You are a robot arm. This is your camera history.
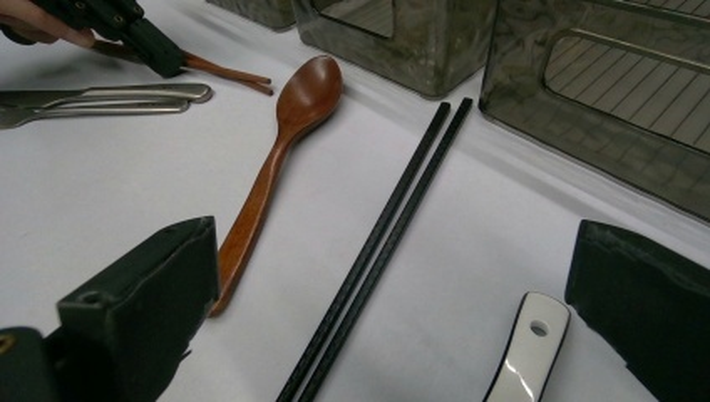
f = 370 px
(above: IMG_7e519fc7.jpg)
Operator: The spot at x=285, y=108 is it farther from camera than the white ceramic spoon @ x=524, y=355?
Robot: yes
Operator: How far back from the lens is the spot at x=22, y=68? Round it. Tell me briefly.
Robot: Approximately 0.35 meters.
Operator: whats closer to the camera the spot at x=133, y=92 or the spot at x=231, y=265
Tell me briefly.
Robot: Closer: the spot at x=231, y=265
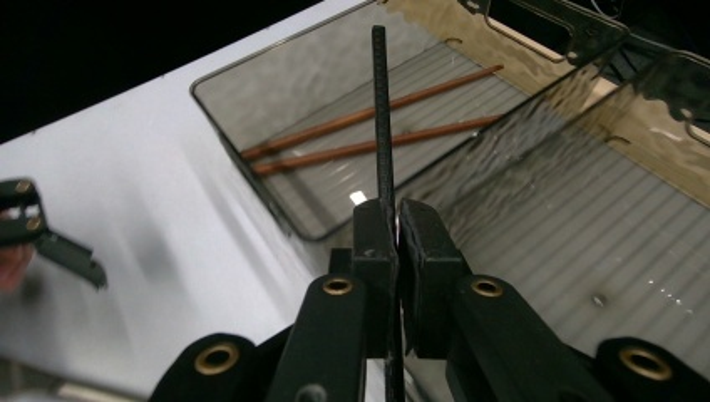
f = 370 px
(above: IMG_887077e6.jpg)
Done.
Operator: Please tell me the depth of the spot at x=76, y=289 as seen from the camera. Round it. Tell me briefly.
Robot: Roughly 0.25 meters.
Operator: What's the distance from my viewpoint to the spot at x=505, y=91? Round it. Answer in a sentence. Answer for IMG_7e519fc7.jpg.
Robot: I'd estimate 0.20 meters.
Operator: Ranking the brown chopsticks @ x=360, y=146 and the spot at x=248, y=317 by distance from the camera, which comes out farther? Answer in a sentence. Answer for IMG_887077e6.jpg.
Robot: That's the brown chopsticks @ x=360, y=146.
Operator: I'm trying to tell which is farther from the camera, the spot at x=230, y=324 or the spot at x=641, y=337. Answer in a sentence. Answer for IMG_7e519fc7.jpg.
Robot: That would be the spot at x=230, y=324.
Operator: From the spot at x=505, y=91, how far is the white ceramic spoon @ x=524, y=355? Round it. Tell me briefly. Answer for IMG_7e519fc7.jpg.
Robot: ~0.14 meters
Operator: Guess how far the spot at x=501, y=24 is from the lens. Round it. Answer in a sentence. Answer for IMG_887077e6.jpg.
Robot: I'd estimate 0.32 meters.
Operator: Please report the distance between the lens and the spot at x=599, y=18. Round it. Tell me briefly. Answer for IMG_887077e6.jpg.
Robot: Looks like 0.25 meters.
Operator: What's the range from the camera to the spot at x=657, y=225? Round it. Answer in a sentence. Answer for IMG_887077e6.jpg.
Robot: I'd say 0.24 meters.
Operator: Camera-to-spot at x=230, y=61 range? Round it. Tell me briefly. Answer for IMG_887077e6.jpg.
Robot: 0.39 meters, roughly.
